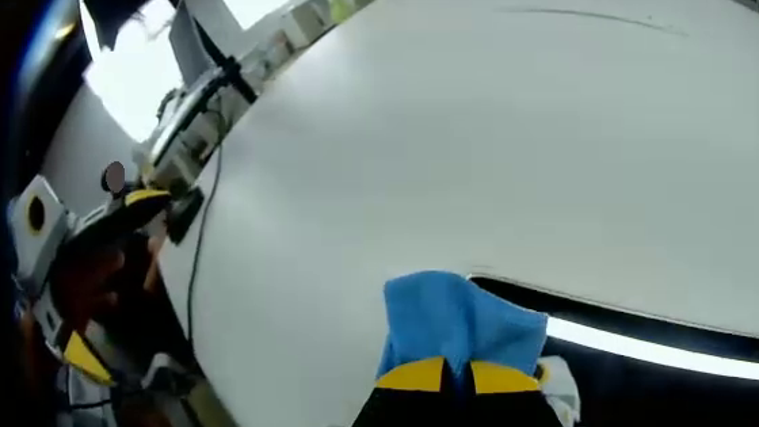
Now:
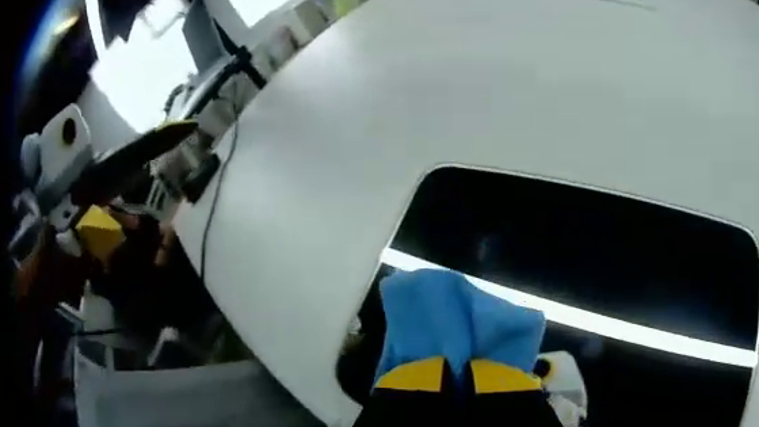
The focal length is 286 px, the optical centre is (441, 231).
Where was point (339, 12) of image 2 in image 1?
[335, 17]
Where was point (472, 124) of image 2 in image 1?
[509, 206]
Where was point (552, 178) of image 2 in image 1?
[612, 302]
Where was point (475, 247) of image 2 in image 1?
hidden
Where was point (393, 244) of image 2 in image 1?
hidden
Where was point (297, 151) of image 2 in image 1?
[286, 208]
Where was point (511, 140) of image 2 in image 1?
[561, 237]
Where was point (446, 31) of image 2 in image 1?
[461, 55]
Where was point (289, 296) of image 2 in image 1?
[294, 406]
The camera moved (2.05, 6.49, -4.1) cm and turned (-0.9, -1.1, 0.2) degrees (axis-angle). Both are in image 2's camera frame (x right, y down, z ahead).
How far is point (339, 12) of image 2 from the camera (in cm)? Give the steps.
Same point in image 1: (335, 17)
Lens distortion: too large to triangulate
Depth ~ 289.6 cm
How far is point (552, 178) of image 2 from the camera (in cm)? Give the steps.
Same point in image 1: (612, 302)
Lens distortion: too large to triangulate
Depth ~ 16.0 cm
